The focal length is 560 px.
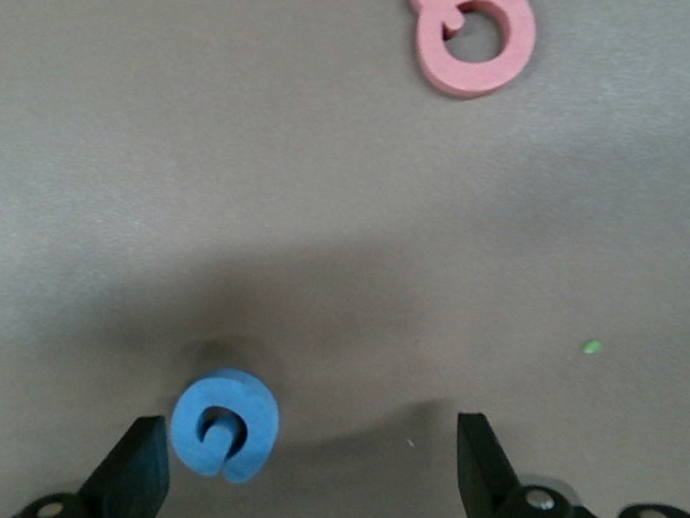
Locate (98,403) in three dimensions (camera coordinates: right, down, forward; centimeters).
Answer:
(-7.8, 4.6, 17.9)

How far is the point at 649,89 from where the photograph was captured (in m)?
0.154

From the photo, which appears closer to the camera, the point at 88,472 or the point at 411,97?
the point at 411,97

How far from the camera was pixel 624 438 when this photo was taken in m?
0.165

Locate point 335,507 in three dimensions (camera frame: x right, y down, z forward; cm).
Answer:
(-0.3, 7.6, 17.6)

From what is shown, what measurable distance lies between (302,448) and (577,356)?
8.7 centimetres

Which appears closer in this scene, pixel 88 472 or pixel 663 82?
pixel 663 82

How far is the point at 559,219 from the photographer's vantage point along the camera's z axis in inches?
6.32

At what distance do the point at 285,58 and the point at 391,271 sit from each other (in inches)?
2.79

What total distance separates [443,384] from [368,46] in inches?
4.05

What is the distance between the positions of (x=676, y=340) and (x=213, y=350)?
137 mm

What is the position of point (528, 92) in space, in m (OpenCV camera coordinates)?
(0.053, -0.048, 0.157)

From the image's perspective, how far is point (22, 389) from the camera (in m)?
0.181

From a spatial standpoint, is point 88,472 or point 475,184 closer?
point 475,184

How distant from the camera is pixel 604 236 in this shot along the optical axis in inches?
6.29

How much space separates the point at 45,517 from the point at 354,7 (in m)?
0.146

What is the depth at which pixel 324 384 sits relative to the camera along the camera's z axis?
0.565 feet

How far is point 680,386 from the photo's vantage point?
6.39 inches

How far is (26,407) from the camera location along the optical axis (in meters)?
0.182

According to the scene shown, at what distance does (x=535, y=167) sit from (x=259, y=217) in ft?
0.272

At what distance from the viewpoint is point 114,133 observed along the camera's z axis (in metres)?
0.170
